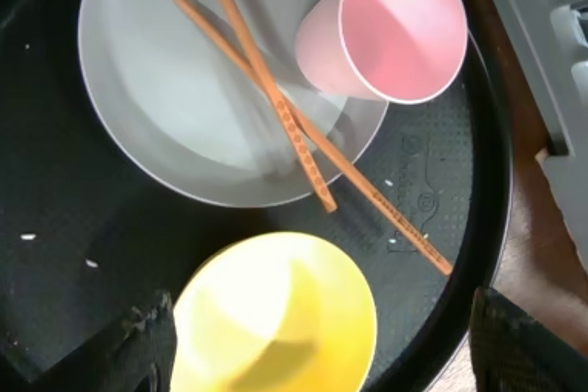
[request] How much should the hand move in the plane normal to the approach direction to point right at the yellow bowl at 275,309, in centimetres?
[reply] left by 3.1 cm / down by 16.1 cm
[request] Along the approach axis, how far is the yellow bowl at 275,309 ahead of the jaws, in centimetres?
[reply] around 16.3 cm
